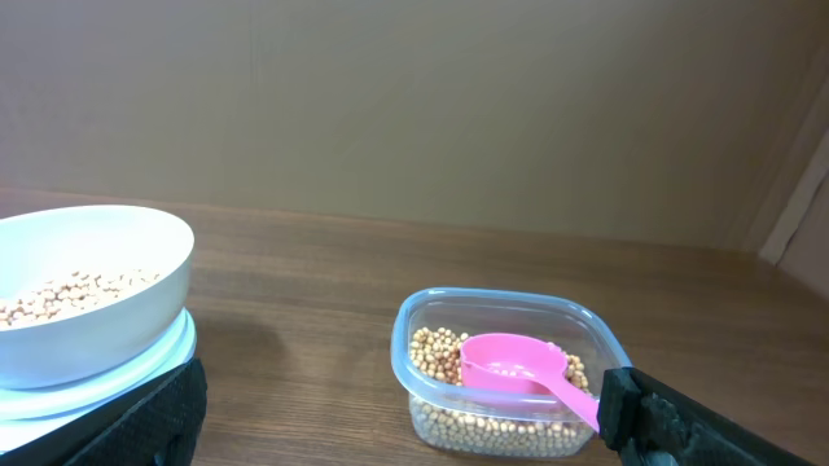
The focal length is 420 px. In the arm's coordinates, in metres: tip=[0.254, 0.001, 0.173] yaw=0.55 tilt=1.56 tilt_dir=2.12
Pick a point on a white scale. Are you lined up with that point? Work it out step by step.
White scale: at (39, 409)
Where the gripper would land if it went straight down: below the picture
Gap right in the picture ≈ -0.211 m
Gap up in the picture ≈ 0.109 m
Picture right, in the arm's axes = (cos(yaw), sin(yaw)) = (cos(0.55), sin(0.55)) = (0.853, 0.523)
Picture up, in the arm's axes = (-sin(yaw), cos(yaw)) = (-0.523, 0.853)
Move = gap right × picture right + gap up × picture up = -0.211 × (0.853, 0.523) + 0.109 × (-0.523, 0.853) = (-0.237, -0.017) m
New position = tip + move = (0.254, 0.001) + (-0.237, -0.017) = (0.017, -0.016) m
Length of the move = √((-0.237)² + (-0.017)²) = 0.238 m
Lined up (within 0.02 m)? 0.238 ≥ 0.02, so no
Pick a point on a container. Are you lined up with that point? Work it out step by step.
Container: at (468, 420)
Where the gripper would land if it went straight down: below the picture
Gap right in the picture ≈ 0.049 m
Gap up in the picture ≈ 0.118 m
Picture right, in the arm's axes = (cos(yaw), sin(yaw)) = (cos(0.55), sin(0.55)) = (0.853, 0.523)
Picture up, in the arm's axes = (-sin(yaw), cos(yaw)) = (-0.523, 0.853)
Move = gap right × picture right + gap up × picture up = 0.049 × (0.853, 0.523) + 0.118 × (-0.523, 0.853) = (-0.020, 0.126) m
New position = tip + move = (0.254, 0.001) + (-0.020, 0.126) = (0.234, 0.127) m
Length of the move = √((-0.020)² + 0.126²) = 0.128 m
Lined up (within 0.02 m)? 0.128 ≥ 0.02, so no
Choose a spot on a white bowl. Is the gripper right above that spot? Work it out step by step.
White bowl: at (93, 238)
Where the gripper would land if it went straight down: below the picture
Gap right in the picture ≈ -0.264 m
Gap up in the picture ≈ 0.247 m
Picture right, in the arm's axes = (cos(yaw), sin(yaw)) = (cos(0.55), sin(0.55)) = (0.853, 0.523)
Picture up, in the arm's axes = (-sin(yaw), cos(yaw)) = (-0.523, 0.853)
Move = gap right × picture right + gap up × picture up = -0.264 × (0.853, 0.523) + 0.247 × (-0.523, 0.853) = (-0.354, 0.073) m
New position = tip + move = (0.254, 0.001) + (-0.354, 0.073) = (-0.100, 0.074) m
Length of the move = √((-0.354)² + 0.073²) = 0.361 m
Lined up (within 0.02 m)? 0.361 ≥ 0.02, so no
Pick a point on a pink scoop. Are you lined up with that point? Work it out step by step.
Pink scoop: at (511, 363)
Where the gripper would land if it went straight down: below the picture
Gap right in the picture ≈ 0.089 m
Gap up in the picture ≈ 0.176 m
Picture right, in the arm's axes = (cos(yaw), sin(yaw)) = (cos(0.55), sin(0.55)) = (0.853, 0.523)
Picture up, in the arm's axes = (-sin(yaw), cos(yaw)) = (-0.523, 0.853)
Move = gap right × picture right + gap up × picture up = 0.089 × (0.853, 0.523) + 0.176 × (-0.523, 0.853) = (-0.016, 0.197) m
New position = tip + move = (0.254, 0.001) + (-0.016, 0.197) = (0.238, 0.198) m
Length of the move = √((-0.016)² + 0.197²) = 0.198 m
Lined up (within 0.02 m)? 0.198 ≥ 0.02, so no
